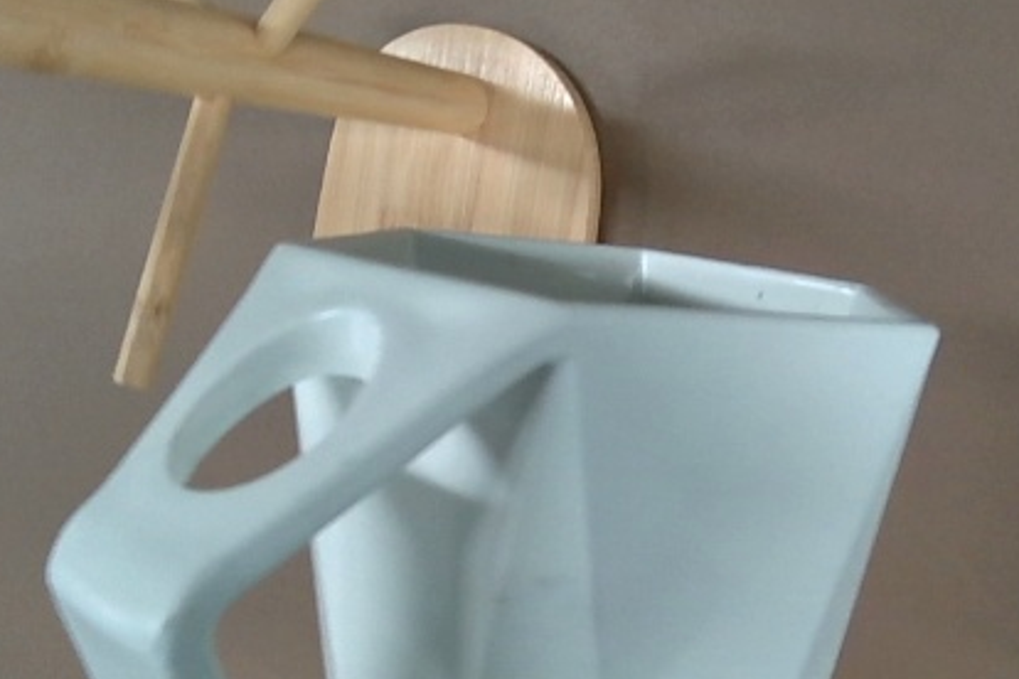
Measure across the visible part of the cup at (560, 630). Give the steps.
Real size ≈ 9.0 cm
Edge pixels: (50, 589), (838, 653)
Size in pixels = √((838 − 50)² + (653 − 589)²) = 791 px
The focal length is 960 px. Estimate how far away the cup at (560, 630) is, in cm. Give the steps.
Distance = focal length × real size ÷ size in pixels = 960 × 9.0 ÷ 791 = 10.9 cm
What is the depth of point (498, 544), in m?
0.102
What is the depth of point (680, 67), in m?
0.370
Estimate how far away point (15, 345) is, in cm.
53.5
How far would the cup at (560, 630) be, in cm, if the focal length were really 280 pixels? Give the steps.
Distance = focal length × real size ÷ size in pixels = 280 × 9.0 ÷ 791 = 3.2 cm
